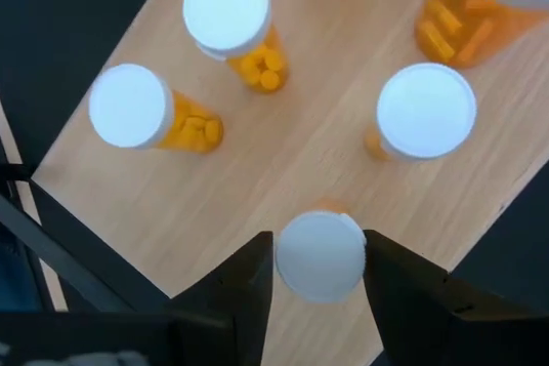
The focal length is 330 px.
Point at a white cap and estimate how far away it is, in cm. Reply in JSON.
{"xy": [427, 100], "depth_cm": 9.2}
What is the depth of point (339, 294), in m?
0.094
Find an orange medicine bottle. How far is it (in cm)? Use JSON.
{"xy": [465, 29], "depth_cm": 13.7}
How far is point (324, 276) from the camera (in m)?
0.094
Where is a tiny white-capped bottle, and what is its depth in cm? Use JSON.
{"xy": [231, 29], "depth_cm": 10.1}
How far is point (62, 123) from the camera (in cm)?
33.9
